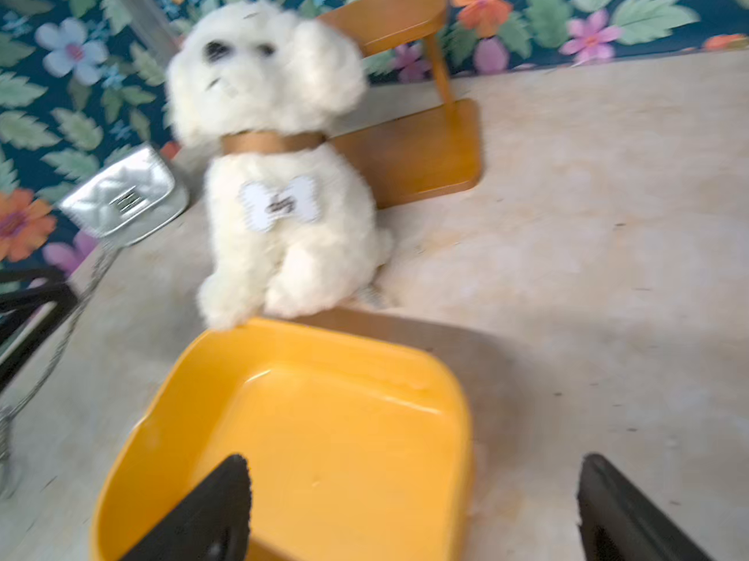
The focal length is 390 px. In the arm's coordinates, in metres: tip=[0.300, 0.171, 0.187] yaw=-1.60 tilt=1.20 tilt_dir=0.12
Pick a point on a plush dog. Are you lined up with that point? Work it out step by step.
Plush dog: pixel (265, 72)
Going straight down, the gripper lands at: (500, 558)
Offset right in the image ≈ -0.094 m
Offset up in the image ≈ 0.245 m
Image right, in the arm's axes = (cos(yaw), sin(yaw)) = (cos(-1.60), sin(-1.60)) = (-0.029, -1.000)
Image up, in the arm's axes = (-sin(yaw), cos(yaw)) = (1.000, -0.029)
Move = offset right * image right + offset up * image up = -0.094 * (-0.029, -1.000) + 0.245 * (1.000, -0.029) = (0.248, 0.087) m
Target = tip + move = (0.300, 0.171) + (0.248, 0.087) = (0.548, 0.258) m
Distance to move = sqrt(0.248^2 + 0.087^2) = 0.263 m
Lined up (within 0.02 m)? 0.263 >= 0.02, so no
